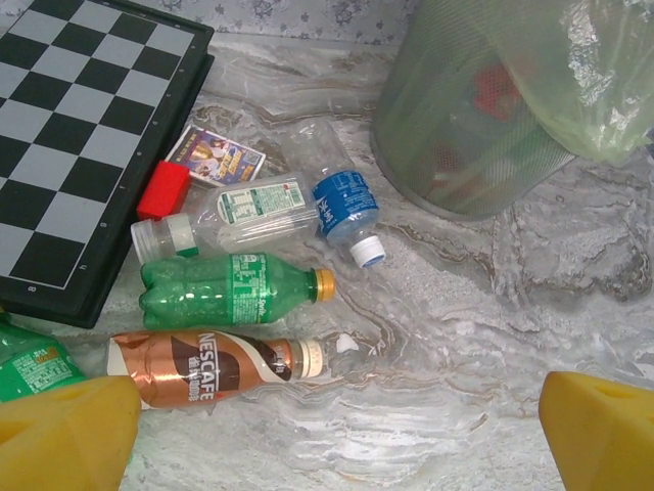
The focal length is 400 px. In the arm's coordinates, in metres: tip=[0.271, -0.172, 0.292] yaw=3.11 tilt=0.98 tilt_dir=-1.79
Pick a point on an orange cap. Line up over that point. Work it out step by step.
Orange cap: pixel (325, 285)
Where the gripper would land: (248, 448)
Offset right in the image ~ 0.051 m
Offset up in the image ~ 0.130 m
Image right, in the arm's axes = (cos(yaw), sin(yaw)) = (cos(3.11), sin(3.11)) = (-1.000, 0.032)
Image up, in the arm's axes = (-sin(yaw), cos(yaw)) = (-0.032, -1.000)
Move = offset right * image right + offset up * image up = 0.051 * (-1.000, 0.032) + 0.130 * (-0.032, -1.000) = (-0.055, -0.128) m
Target = tip + move = (0.271, -0.172) + (-0.055, -0.128) = (0.216, -0.300) m
Distance to move = sqrt((-0.055)**2 + (-0.128)**2) = 0.139 m
Lined up already (within 0.02 m)? 0.139 >= 0.02, so no
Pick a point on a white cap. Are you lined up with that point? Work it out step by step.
White cap: pixel (368, 252)
Where the gripper would land: (248, 448)
Offset right in the image ~ 0.093 m
Offset up in the image ~ 0.169 m
Image right, in the arm's axes = (cos(yaw), sin(yaw)) = (cos(3.11), sin(3.11)) = (-1.000, 0.032)
Image up, in the arm's axes = (-sin(yaw), cos(yaw)) = (-0.032, -1.000)
Move = offset right * image right + offset up * image up = 0.093 * (-1.000, 0.032) + 0.169 * (-0.032, -1.000) = (-0.098, -0.166) m
Target = tip + move = (0.271, -0.172) + (-0.098, -0.166) = (0.173, -0.338) m
Distance to move = sqrt((-0.098)**2 + (-0.166)**2) = 0.193 m
Lined up (within 0.02 m)? 0.193 >= 0.02, so no
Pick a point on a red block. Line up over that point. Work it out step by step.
Red block: pixel (164, 190)
Where the gripper would land: (248, 448)
Offset right in the image ~ -0.103 m
Offset up in the image ~ 0.214 m
Image right, in the arm's axes = (cos(yaw), sin(yaw)) = (cos(3.11), sin(3.11)) = (-1.000, 0.032)
Image up, in the arm's axes = (-sin(yaw), cos(yaw)) = (-0.032, -1.000)
Move = offset right * image right + offset up * image up = -0.103 * (-1.000, 0.032) + 0.214 * (-0.032, -1.000) = (0.096, -0.217) m
Target = tip + move = (0.271, -0.172) + (0.096, -0.217) = (0.367, -0.389) m
Distance to move = sqrt(0.096**2 + (-0.217)**2) = 0.237 m
Lined up already (within 0.02 m)? 0.237 >= 0.02, so no
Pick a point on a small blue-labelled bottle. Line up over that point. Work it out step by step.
Small blue-labelled bottle: pixel (345, 205)
Where the gripper would land: (248, 448)
Offset right in the image ~ 0.065 m
Offset up in the image ~ 0.205 m
Image right, in the arm's axes = (cos(yaw), sin(yaw)) = (cos(3.11), sin(3.11)) = (-1.000, 0.032)
Image up, in the arm's axes = (-sin(yaw), cos(yaw)) = (-0.032, -1.000)
Move = offset right * image right + offset up * image up = 0.065 * (-1.000, 0.032) + 0.205 * (-0.032, -1.000) = (-0.072, -0.203) m
Target = tip + move = (0.271, -0.172) + (-0.072, -0.203) = (0.199, -0.375) m
Distance to move = sqrt((-0.072)**2 + (-0.203)**2) = 0.215 m
Lined up already (within 0.02 m)? 0.215 >= 0.02, so no
